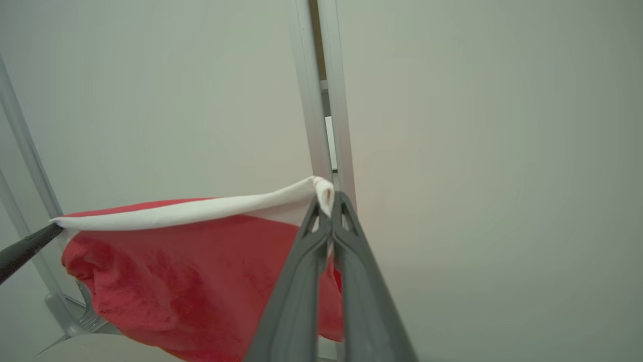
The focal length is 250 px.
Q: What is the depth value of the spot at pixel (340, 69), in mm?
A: 424 mm
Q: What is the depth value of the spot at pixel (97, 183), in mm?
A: 681 mm
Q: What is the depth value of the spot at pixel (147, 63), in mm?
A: 524 mm
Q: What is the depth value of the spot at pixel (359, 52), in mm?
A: 408 mm
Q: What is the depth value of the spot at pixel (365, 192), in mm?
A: 472 mm
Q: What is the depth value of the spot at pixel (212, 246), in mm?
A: 174 mm
